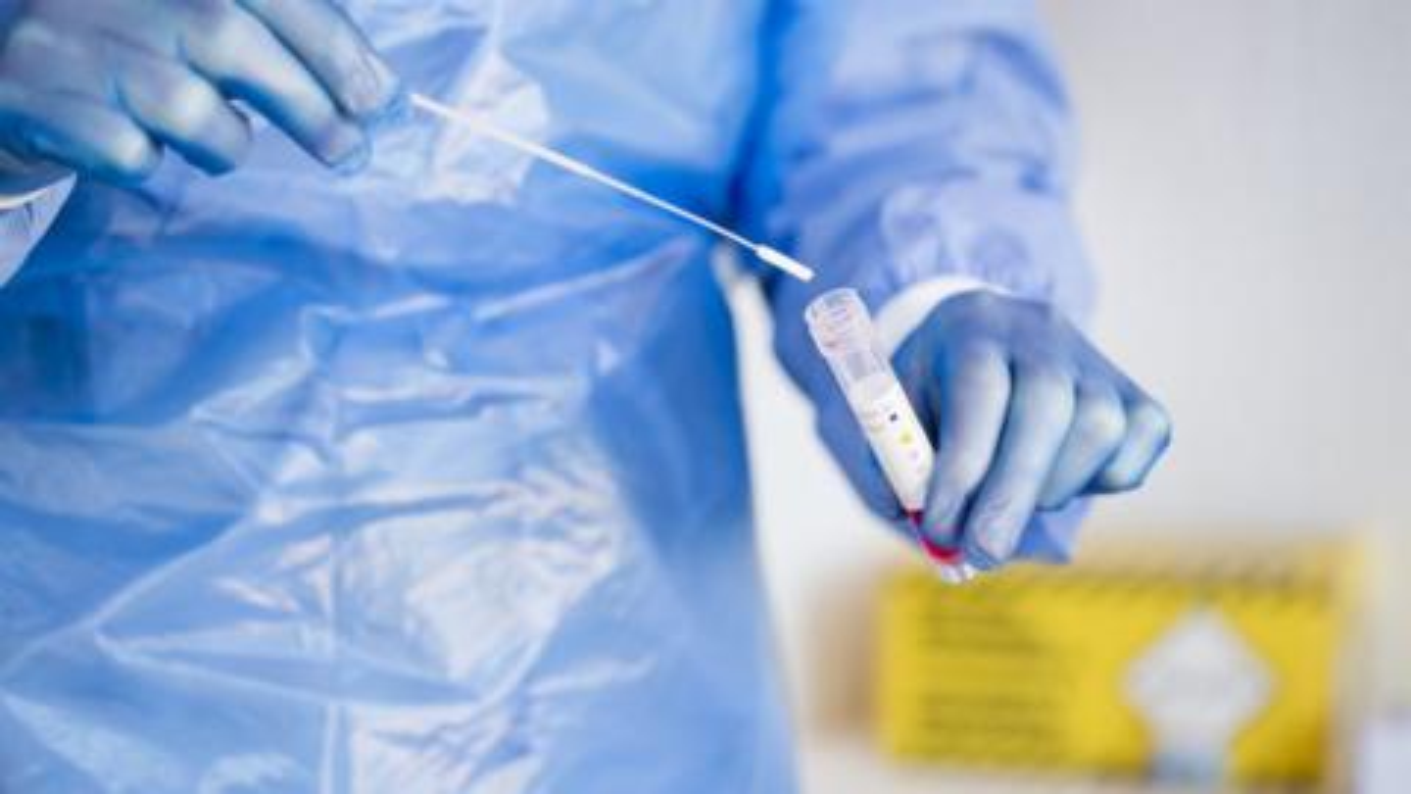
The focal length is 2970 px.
Operator: Let me know the depth of the plastic test tube near <880, 410>. In feet, please.
Robot: 3.1 feet
Operator: From the camera, how far is the yellow biohazard container near <1118, 657>, in feet?
Robot: 5.2 feet
Operator: Give me the direct distance from the yellow biohazard container near <1118, 657> to the plastic test tube near <880, 410>. In feet, please.
Robot: 2.2 feet
Operator: Between the spot at pixel <1209, 404> and the spot at pixel <216, 430>, what's closest to the camera?
Robot: the spot at pixel <216, 430>
Operator: How distant is the spot at pixel <216, 430> from the spot at pixel <1209, 404>, in feet?
Robot: 2.4 feet
Operator: How far off is the spot at pixel <1165, 354> from whoever took this picture, in feet?
Robot: 5.3 feet
Operator: Please tell me the depth of the spot at pixel <1218, 183> as seen from the camera. In feet, please.
Robot: 5.2 feet
